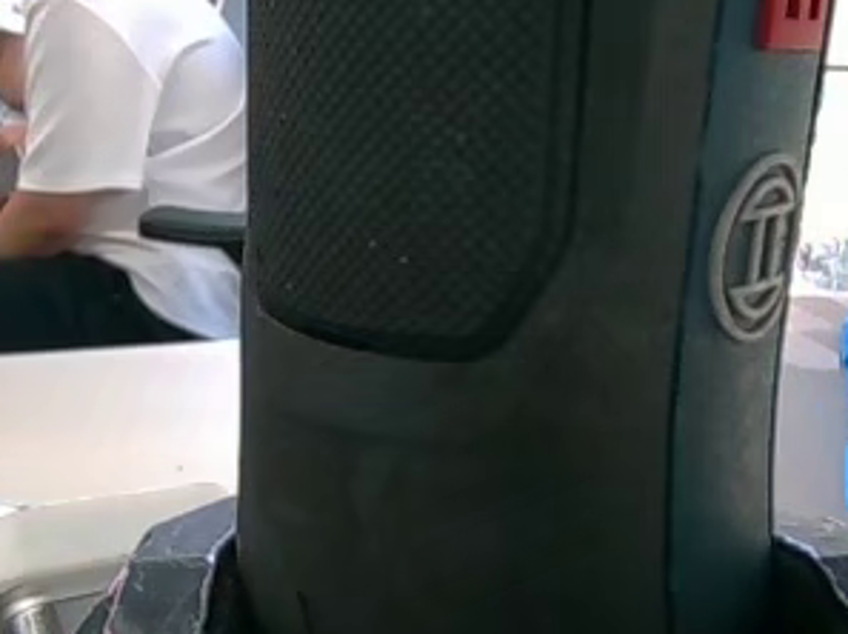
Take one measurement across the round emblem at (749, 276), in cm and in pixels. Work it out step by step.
Real size ~ 1.1 cm
Opposite edges: (741, 341), (765, 157)
Size in the image = sqrt((765 - 741)**2 + (341 - 157)**2) = 186 px
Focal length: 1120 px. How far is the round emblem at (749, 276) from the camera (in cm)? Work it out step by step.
Depth = focal length * real size / size in the image = 1120 * 1.1 / 186 = 6.6 cm
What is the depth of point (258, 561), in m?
0.075
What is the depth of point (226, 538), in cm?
8.1
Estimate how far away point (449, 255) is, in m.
0.062
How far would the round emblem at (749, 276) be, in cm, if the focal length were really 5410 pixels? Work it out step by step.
Depth = focal length * real size / size in the image = 5410 * 1.1 / 186 = 32.0 cm
